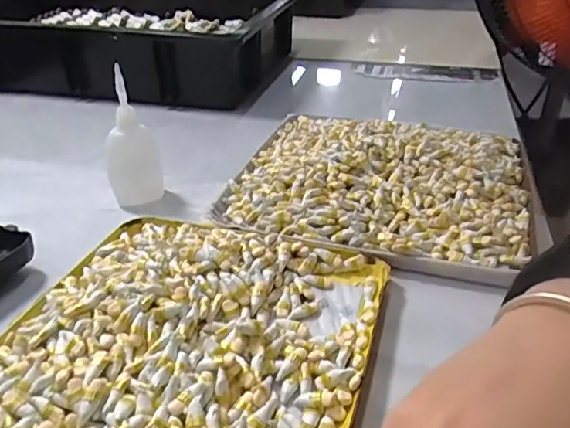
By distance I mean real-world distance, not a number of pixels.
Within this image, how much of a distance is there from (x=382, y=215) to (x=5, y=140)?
1.331 ft

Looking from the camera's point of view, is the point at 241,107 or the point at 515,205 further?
the point at 241,107

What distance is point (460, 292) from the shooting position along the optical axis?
34.3 centimetres

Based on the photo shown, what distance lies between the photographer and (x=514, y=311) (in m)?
0.196

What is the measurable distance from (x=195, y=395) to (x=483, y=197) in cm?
27.4

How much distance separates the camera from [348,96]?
0.797m

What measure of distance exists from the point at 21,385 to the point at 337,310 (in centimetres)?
17.6

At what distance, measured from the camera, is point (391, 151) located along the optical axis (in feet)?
1.477

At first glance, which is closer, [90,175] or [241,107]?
[90,175]

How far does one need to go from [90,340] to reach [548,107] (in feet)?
5.262

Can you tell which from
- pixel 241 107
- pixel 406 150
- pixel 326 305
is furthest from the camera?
pixel 241 107

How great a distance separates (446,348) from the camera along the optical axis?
30.4 cm

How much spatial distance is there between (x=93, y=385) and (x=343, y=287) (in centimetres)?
16.3

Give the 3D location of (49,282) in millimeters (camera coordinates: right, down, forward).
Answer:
(-161, 47, 362)

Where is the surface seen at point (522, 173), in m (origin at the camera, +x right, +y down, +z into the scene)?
(0.206, -0.035, 0.457)

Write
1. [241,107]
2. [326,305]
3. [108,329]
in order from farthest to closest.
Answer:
[241,107], [326,305], [108,329]

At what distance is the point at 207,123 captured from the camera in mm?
602

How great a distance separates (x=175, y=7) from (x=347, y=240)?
59.7 centimetres

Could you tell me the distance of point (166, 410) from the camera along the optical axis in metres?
0.240

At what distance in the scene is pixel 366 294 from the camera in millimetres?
334

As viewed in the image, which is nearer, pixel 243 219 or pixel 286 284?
pixel 286 284

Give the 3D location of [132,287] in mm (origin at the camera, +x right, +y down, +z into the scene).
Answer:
(-90, 43, 311)

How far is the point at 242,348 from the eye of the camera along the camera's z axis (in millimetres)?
282
